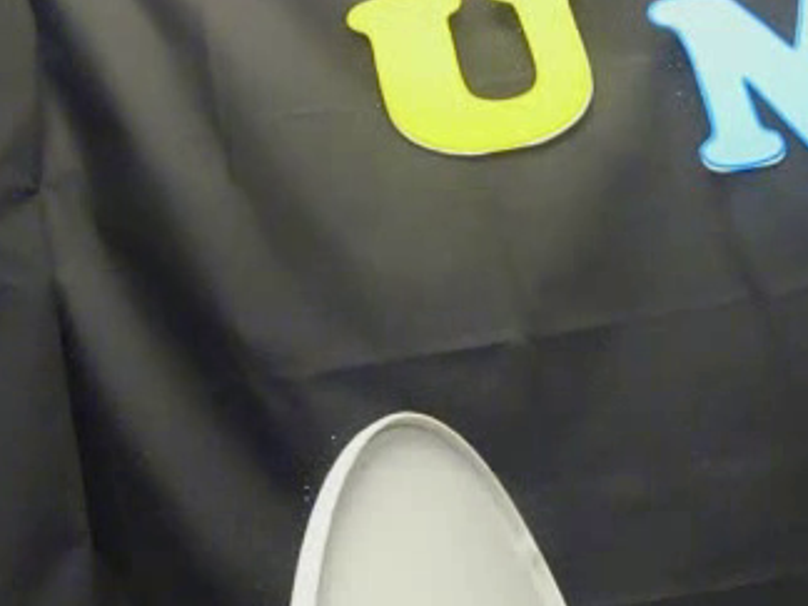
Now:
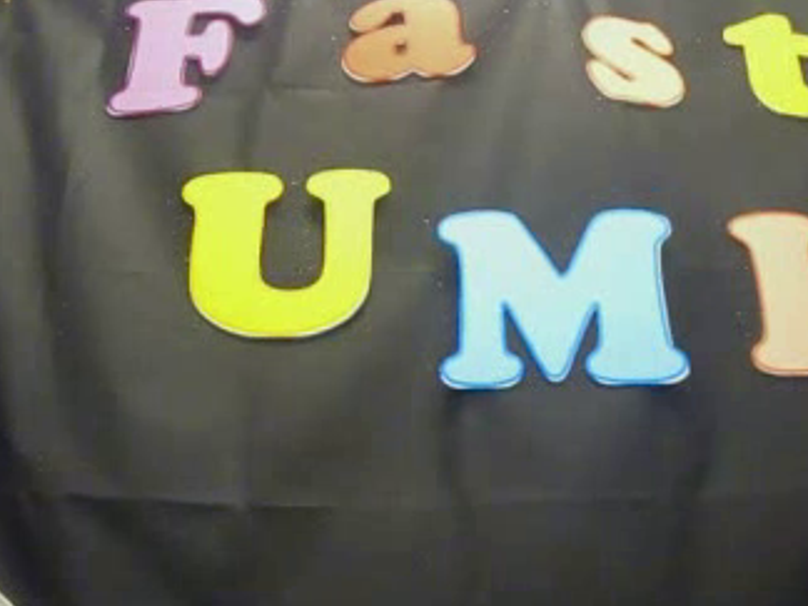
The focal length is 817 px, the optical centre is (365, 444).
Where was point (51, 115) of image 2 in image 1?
out of view
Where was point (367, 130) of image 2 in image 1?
out of view
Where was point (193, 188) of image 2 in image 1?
[358, 15]
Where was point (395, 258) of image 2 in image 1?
[609, 51]
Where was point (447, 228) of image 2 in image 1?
[658, 12]
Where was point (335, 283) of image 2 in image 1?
[555, 82]
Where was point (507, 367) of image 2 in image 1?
[768, 143]
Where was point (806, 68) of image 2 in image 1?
out of view
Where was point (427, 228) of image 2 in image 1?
[635, 16]
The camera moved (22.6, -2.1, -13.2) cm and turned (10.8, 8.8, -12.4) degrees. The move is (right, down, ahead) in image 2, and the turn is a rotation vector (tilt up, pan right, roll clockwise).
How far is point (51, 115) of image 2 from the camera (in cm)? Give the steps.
In image 1: out of view, so can't triangulate
Depth by eye ≈ 121.9 cm
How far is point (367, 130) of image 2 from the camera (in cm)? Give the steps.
In image 1: out of view, so can't triangulate
Depth by eye ≈ 122.9 cm
